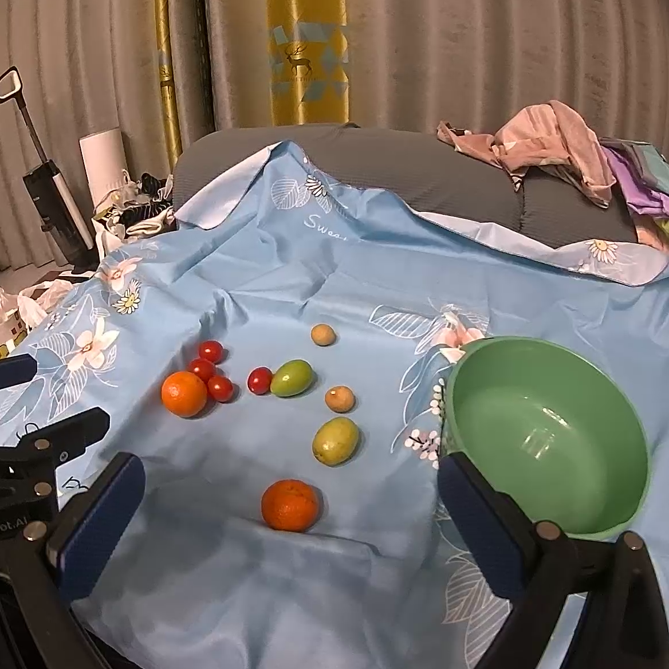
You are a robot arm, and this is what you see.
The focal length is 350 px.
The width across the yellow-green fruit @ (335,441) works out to 1.7 inches.
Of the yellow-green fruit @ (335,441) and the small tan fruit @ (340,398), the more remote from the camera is the small tan fruit.
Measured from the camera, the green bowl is 8.9 inches away.
